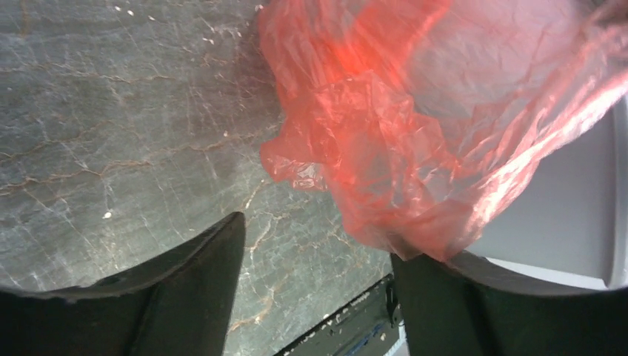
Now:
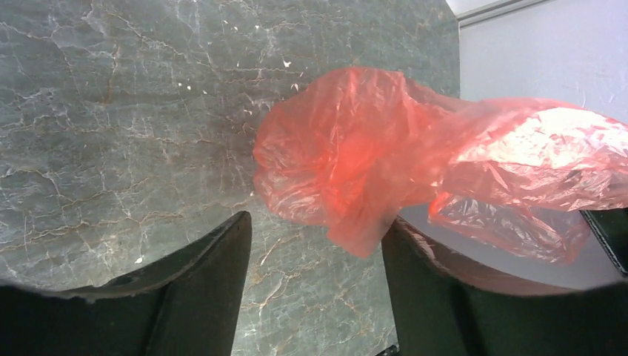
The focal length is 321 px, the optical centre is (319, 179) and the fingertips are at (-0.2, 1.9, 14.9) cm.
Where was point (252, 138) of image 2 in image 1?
[218, 71]
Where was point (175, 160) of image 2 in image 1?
[130, 101]
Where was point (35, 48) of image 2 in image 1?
out of view
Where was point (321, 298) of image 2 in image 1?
[313, 236]
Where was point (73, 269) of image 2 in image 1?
[30, 231]
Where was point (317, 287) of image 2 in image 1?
[308, 225]
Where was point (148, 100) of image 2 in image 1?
[80, 29]
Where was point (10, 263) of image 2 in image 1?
out of view
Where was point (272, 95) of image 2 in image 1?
[235, 19]
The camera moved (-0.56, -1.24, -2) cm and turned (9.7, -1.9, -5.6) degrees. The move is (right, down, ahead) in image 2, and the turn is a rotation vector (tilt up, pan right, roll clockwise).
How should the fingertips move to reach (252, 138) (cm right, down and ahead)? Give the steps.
Match in image 1: (218, 71)
Lens distortion: small
With the camera's turn undone = (218, 71) rotated by (-9.7, 1.9, 5.6) degrees = (241, 121)
Disparity in y = 121 - 138 = -17 px
Pixels from centre = 121 - 179 = -58 px
Depth = (focal length * move down - pixels from centre * move ahead) / disparity = (321 * (-1.24) - (-58) * (-2)) / (-17) = (-398.04 - 116) / (-17) = -514.04 / (-17) = 30.2 cm
Right of the camera = (x - centre x) * depth / focal length = (252 - 319) * 30.2 / 321 = -6.3 cm
Down from the camera = (y - centre y) * depth / focal length = (138 - 179) * 30.2 / 321 = -3.9 cm
From the fingertips = (right, down, depth) - fingertips = (-6.3, -3.9, 30.2) - (-0.2, 1.9, 14.9) = (-6.1, -5.8, 15.3) cm
Would the fingertips close on that exact spot? no
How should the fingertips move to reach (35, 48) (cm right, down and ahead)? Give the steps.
Match in image 1: out of view, so can't triangulate
Depth by eye ~ 17.8 cm
Right of the camera ~ -15.9 cm
Down from the camera ~ -7.3 cm
From the fingertips = (right, down, depth) - fingertips = (-15.9, -7.3, 17.8) - (-0.2, 1.9, 14.9) = (-15.7, -9.2, 2.9) cm
Would the fingertips close on that exact spot? no
